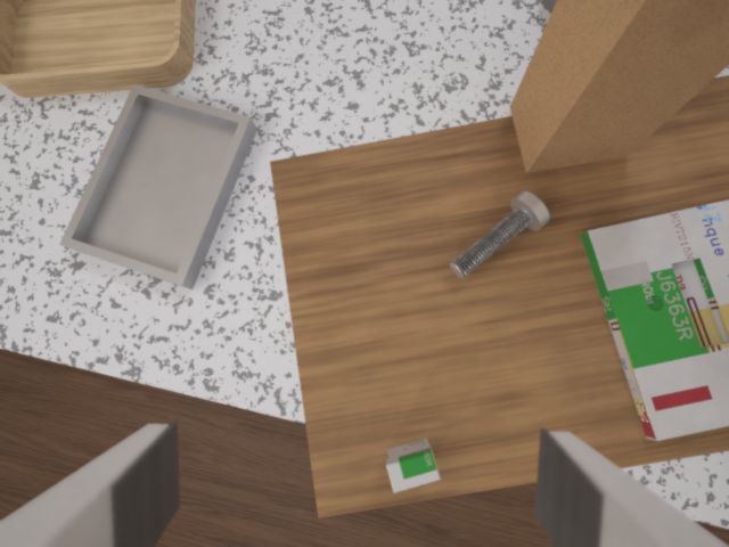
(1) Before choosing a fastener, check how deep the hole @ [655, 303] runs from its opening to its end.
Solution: ~4 millimeters
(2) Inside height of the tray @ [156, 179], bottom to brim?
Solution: ~12 millimeters
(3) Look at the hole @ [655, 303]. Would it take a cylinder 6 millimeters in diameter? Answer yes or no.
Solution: yes
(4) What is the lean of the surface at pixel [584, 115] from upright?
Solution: ~0 degrees
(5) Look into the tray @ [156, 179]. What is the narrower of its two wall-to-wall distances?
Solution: ~94 millimeters
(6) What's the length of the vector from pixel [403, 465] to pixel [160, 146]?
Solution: ~322 millimeters
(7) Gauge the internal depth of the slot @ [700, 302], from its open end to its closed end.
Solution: ~8 millimeters
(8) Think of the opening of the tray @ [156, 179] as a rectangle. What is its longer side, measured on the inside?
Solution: ~134 millimeters
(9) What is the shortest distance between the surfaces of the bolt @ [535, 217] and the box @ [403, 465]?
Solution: ~120 millimeters
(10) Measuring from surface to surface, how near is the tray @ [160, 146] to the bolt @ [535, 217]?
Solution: ~190 millimeters
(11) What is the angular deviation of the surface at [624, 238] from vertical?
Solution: ~90 degrees
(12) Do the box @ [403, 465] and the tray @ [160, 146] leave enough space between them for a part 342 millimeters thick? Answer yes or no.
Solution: no
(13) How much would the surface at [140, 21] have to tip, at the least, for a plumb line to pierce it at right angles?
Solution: ~0 degrees
